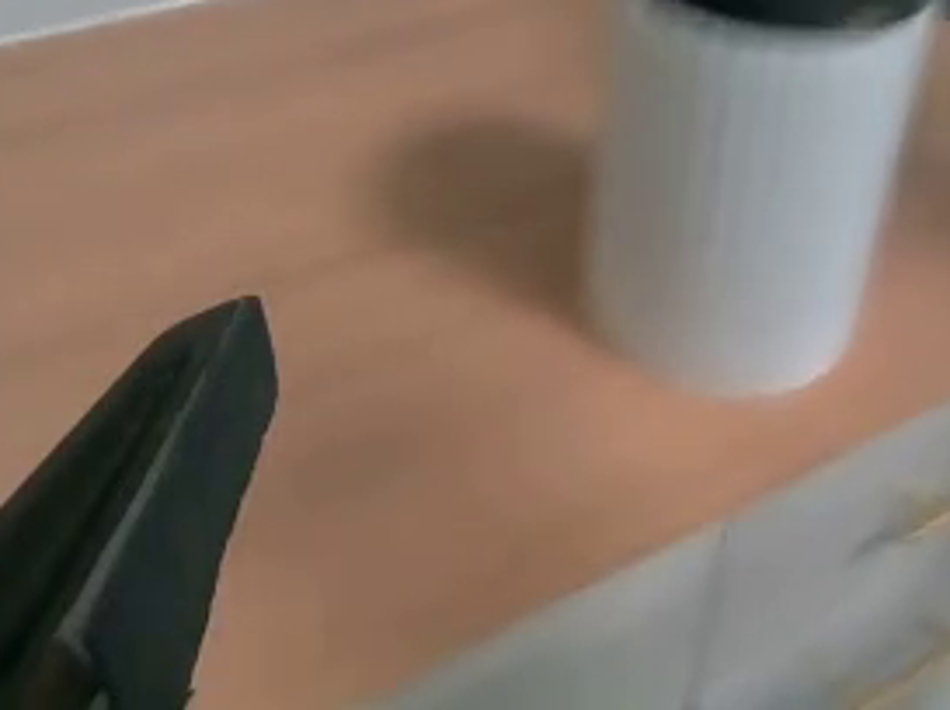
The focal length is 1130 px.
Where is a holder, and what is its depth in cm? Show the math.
Location: (763, 127)
Edges: (604, 135), (895, 163)
Size in pixels = √((895 − 604)² + (163 − 135)²) = 292 px
Actual size ≈ 12.9 cm
Depth = focal length × actual size ÷ size in pixels = 1130 × 12.9 ÷ 292 = 49.9 cm
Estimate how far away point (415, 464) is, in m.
0.519
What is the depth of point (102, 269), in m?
0.603
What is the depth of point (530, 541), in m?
0.493
